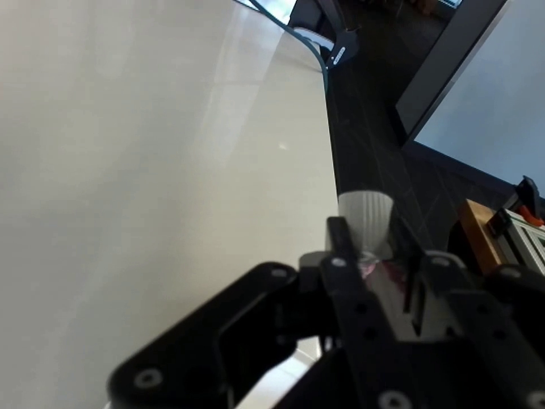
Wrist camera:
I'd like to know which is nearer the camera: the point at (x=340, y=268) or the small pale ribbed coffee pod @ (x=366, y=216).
It's the point at (x=340, y=268).

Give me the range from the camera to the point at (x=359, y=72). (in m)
Estimated at 3.832 m.

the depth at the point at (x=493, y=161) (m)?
Approximately 2.743 m.

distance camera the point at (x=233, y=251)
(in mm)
It's about 368 mm away.

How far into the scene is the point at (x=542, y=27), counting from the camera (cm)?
Somewhere near 223.4 cm.

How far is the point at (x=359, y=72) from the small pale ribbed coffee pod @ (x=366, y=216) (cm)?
Approximately 394.5 cm.

